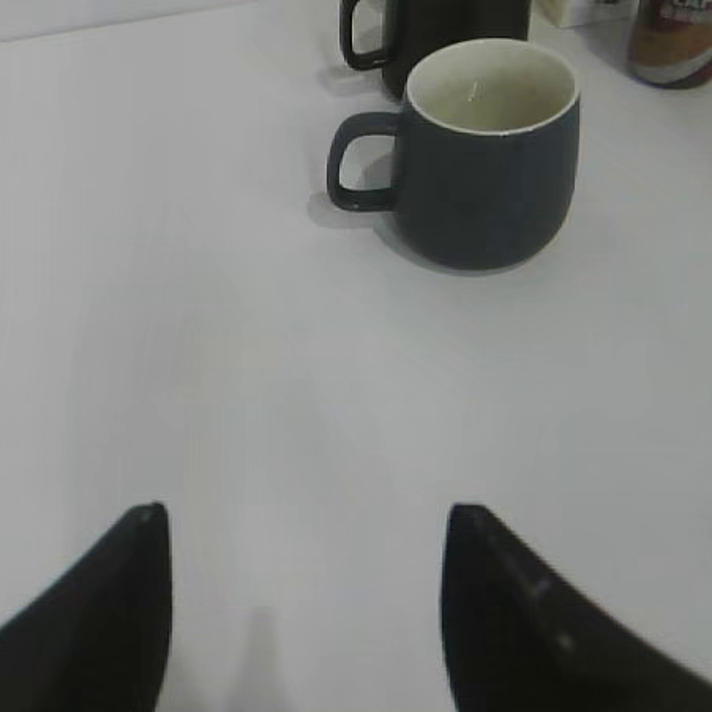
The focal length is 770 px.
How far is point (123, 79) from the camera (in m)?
0.546
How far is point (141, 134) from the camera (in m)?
0.500
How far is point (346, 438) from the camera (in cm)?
33.6
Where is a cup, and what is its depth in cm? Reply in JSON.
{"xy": [482, 106], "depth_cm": 39.8}
